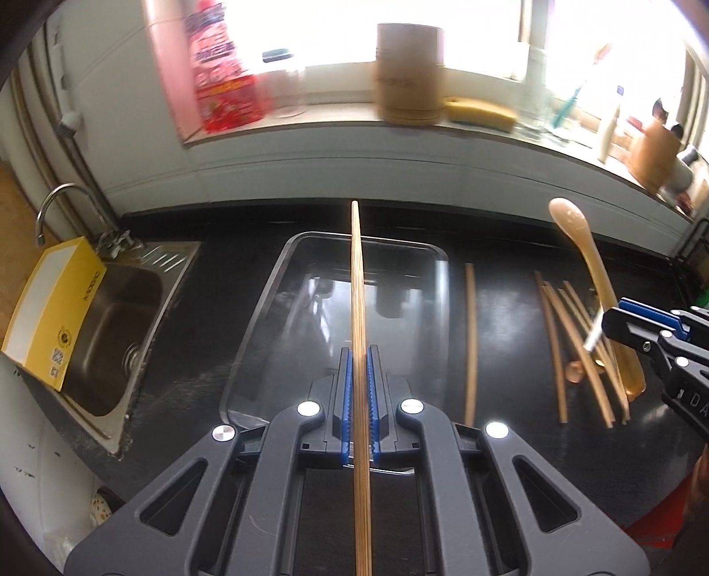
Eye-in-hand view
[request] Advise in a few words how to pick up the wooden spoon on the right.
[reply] Grip it gently around the handle
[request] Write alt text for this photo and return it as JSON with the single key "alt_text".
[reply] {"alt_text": "A robot gripper holds a slender wooden stick over a dark counter with a clear tray, wooden utensils and a sink, below a bright windowsill."}
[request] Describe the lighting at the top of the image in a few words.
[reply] Overexposed, bright daylight from the window
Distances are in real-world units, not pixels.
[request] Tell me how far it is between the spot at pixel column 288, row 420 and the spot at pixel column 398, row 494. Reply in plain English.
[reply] Best guess: 22.4 centimetres.
